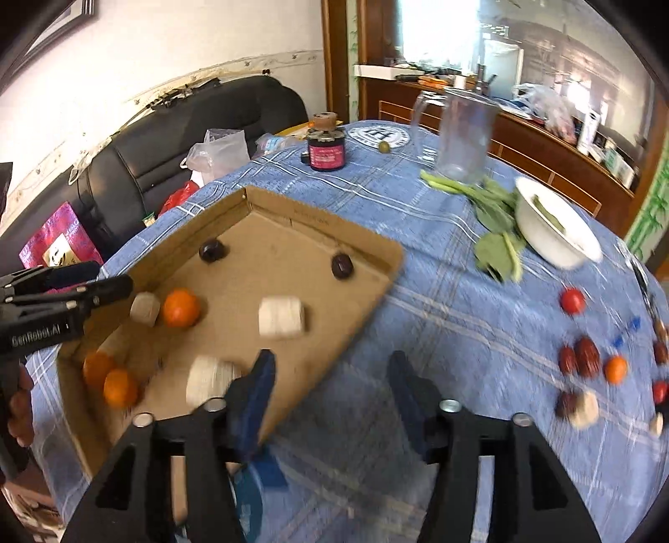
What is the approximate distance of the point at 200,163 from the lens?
0.616 m

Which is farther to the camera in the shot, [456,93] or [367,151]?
[367,151]

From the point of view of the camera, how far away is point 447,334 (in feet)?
0.618

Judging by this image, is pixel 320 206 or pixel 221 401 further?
pixel 320 206

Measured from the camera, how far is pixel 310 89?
114.2cm

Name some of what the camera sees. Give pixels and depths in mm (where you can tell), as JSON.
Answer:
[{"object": "dark fruits", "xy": [212, 251], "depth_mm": 234}, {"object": "white bowl", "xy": [552, 234]}, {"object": "shallow cardboard box", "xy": [318, 222], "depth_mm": 237}, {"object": "orange fruit", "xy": [616, 370]}]

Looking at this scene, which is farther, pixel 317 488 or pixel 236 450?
pixel 317 488

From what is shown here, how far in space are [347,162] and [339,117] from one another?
3.786 ft

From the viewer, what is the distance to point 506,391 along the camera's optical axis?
0.500 feet

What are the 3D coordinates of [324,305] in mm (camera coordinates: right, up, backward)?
(-5, -14, -209)

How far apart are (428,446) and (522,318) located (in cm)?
20.0

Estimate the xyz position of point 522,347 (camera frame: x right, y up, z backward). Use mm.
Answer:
(168, -52, -173)

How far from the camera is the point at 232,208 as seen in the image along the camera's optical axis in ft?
0.897

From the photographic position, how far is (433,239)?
0.816 ft

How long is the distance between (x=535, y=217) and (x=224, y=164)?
2.428 feet

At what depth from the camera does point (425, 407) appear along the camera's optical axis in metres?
0.073

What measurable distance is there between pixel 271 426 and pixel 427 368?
11.6 cm

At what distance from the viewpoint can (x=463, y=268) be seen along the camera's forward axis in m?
0.223
